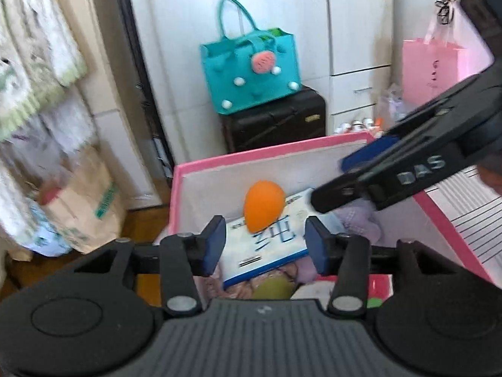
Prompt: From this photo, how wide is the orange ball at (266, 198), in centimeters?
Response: Probably around 4.0 centimeters.

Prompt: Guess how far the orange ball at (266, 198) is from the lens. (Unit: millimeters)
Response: Depth: 277 millimeters.

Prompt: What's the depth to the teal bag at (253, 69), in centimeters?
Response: The depth is 81.3 centimeters.

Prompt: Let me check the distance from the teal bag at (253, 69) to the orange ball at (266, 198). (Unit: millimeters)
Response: Just about 616 millimeters.

